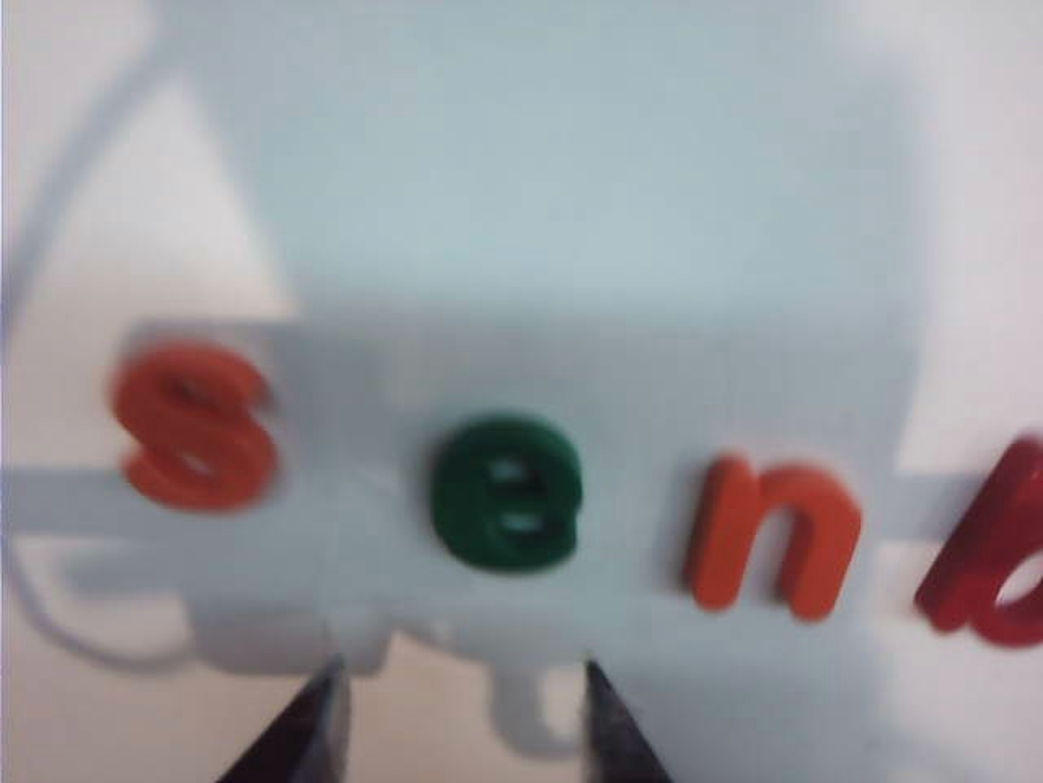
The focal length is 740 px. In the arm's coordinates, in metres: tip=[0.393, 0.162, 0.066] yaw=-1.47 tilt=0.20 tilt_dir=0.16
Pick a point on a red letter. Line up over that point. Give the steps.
Red letter: pixel (183, 400)
Going straight down, the gripper lands at: (480, 567)
Offset right in the image ~ -0.039 m
Offset up in the image ~ 0.031 m
Image right, in the arm's axes = (cos(yaw), sin(yaw)) = (cos(-1.47), sin(-1.47)) = (0.101, -0.995)
Image up, in the arm's axes = (-sin(yaw), cos(yaw)) = (0.995, 0.101)
Move = offset right * image right + offset up * image up = -0.039 * (0.101, -0.995) + 0.031 * (0.995, 0.101) = (0.027, 0.042) m
New position = tip + move = (0.393, 0.162) + (0.027, 0.042) = (0.420, 0.204) m
Length of the move = sqrt(0.027**2 + 0.042**2) = 0.050 m
Already lined up (within 0.02 m)? 0.050 >= 0.02, so no
